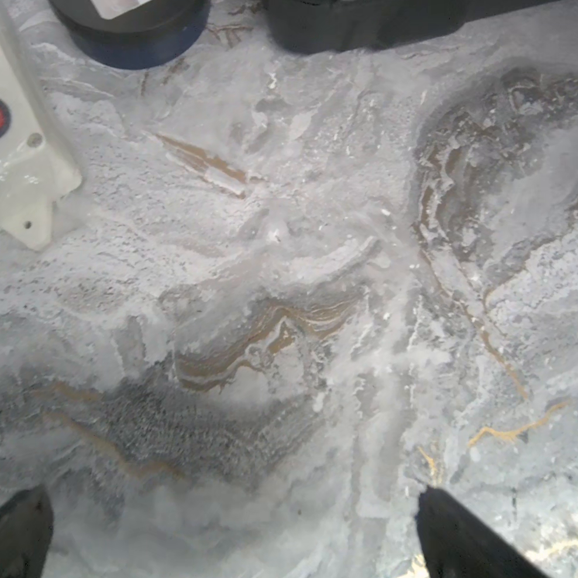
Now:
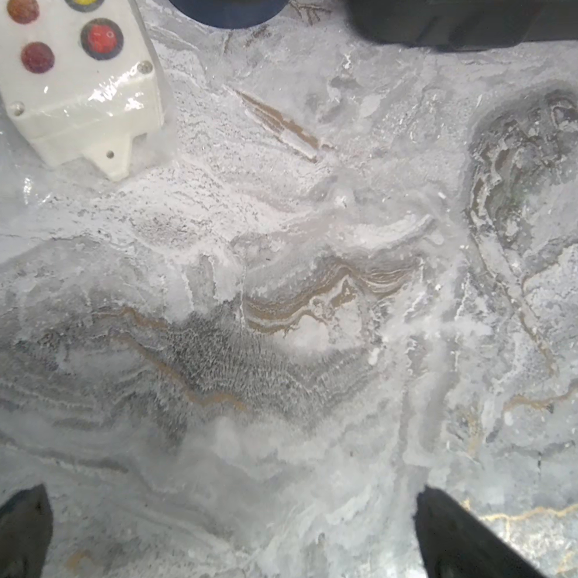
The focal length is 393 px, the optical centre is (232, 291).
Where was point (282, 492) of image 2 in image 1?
[227, 560]
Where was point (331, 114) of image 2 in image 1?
[259, 142]
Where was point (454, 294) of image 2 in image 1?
[405, 321]
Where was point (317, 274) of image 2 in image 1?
[252, 320]
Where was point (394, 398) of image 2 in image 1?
[343, 445]
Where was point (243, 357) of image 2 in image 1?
[178, 419]
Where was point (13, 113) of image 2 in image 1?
out of view
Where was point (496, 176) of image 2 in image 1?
[447, 180]
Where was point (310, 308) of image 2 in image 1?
[246, 357]
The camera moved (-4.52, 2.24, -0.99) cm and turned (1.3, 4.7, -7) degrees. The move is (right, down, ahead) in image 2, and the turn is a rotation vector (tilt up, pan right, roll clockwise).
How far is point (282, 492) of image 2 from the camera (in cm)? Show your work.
Same point in image 1: (227, 560)
Lens distortion: small, but non-square pixels can throw off triangulation
Depth by eye ≈ 15.4 cm
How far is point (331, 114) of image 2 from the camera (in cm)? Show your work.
Same point in image 1: (259, 142)
Lens distortion: small, but non-square pixels can throw off triangulation
Depth by eye ≈ 19.7 cm
